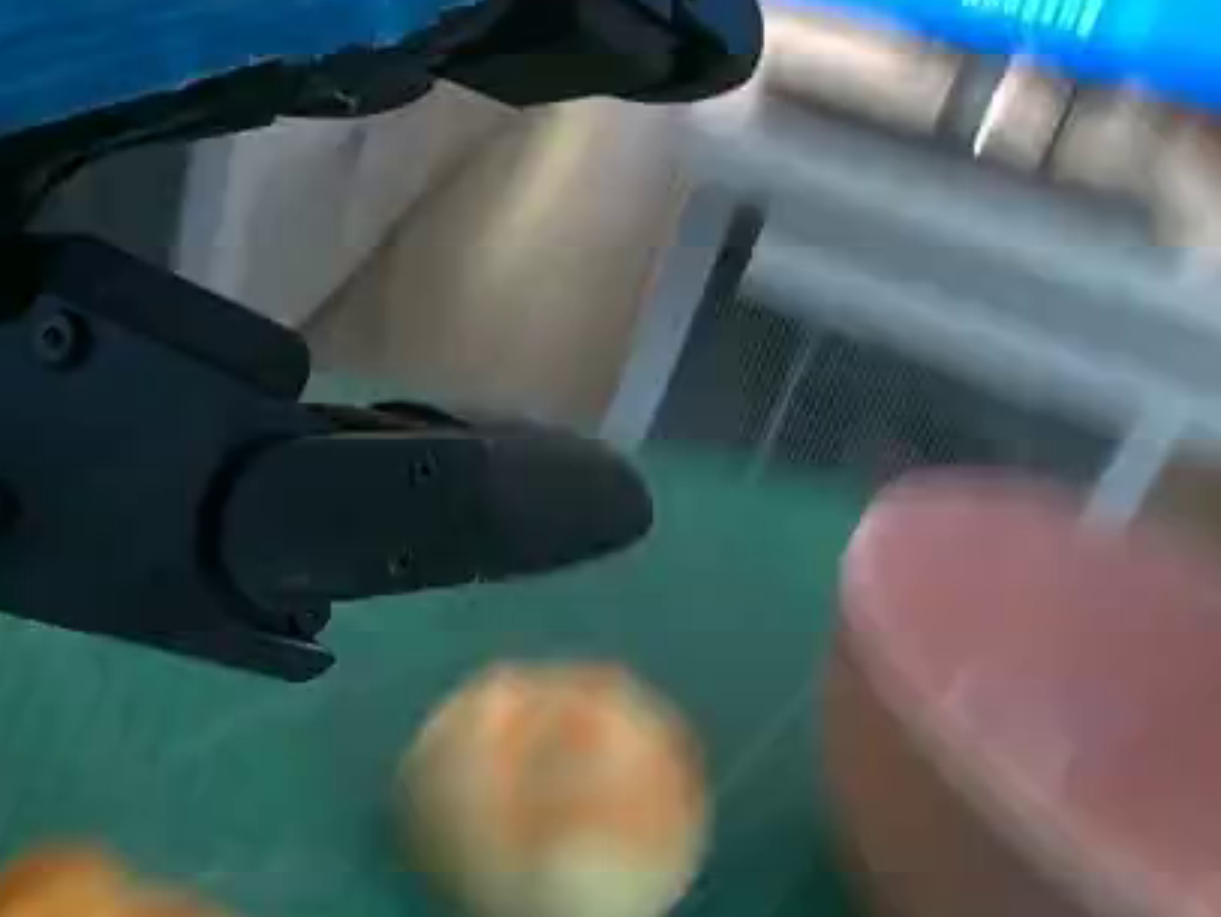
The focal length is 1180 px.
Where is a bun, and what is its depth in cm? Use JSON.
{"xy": [554, 810], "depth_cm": 28.6}
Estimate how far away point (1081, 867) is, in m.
0.26
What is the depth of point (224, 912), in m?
0.28
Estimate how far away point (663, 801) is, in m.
0.29
